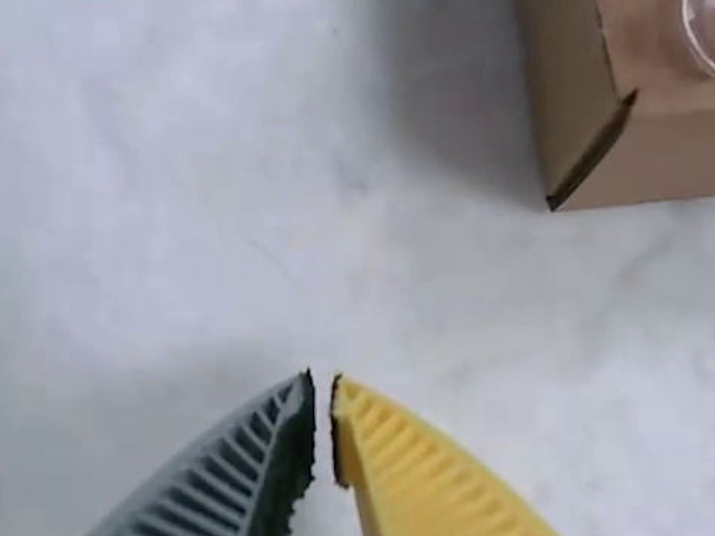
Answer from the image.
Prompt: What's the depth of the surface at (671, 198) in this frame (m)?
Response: 0.176 m

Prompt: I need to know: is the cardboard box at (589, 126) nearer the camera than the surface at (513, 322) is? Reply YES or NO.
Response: YES

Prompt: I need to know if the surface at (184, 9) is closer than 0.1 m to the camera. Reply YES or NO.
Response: NO

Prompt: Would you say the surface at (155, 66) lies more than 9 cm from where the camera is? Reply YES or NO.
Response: YES

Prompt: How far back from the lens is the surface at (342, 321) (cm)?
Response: 18.4 cm

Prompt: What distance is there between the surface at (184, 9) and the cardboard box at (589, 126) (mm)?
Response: 131 mm

